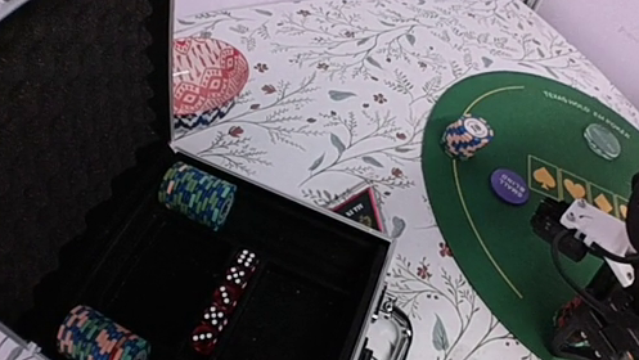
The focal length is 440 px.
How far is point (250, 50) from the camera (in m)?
0.487
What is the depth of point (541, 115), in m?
0.558
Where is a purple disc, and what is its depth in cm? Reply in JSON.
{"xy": [509, 187], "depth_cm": 45.4}
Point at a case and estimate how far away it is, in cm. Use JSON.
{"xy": [67, 154], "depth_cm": 21.5}
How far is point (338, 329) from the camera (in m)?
0.308
